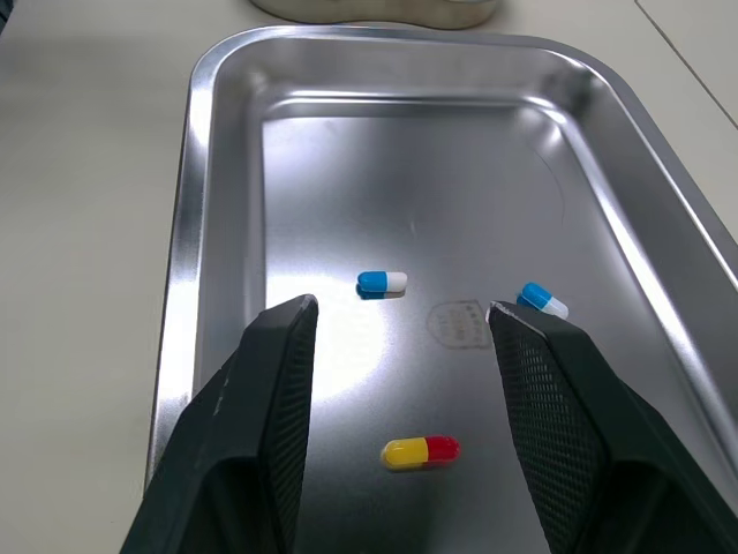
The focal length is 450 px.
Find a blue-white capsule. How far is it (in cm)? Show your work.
Location: (534, 297)
Opposite edges: (522, 292), (566, 307)
Size in pixels = sqrt((566 - 522)**2 + (307 - 292)**2) = 46 px
Actual size ~ 1.8 cm
Distance from the camera = focal length * actual size / size in pixels = 450 * 1.8 / 46 = 17.6 cm
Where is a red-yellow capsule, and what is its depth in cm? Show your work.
Location: (423, 450)
Opposite edges: (381, 456), (459, 448)
Size in pixels = sqrt((459 - 381)**2 + (456 - 448)**2) = 78 px
Actual size ~ 2.4 cm
Distance from the camera = focal length * actual size / size in pixels = 450 * 2.4 / 78 = 13.8 cm
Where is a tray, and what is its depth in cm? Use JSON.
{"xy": [480, 166], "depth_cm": 20.9}
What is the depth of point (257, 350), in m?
0.072
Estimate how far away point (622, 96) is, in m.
0.210
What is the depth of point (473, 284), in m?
0.174
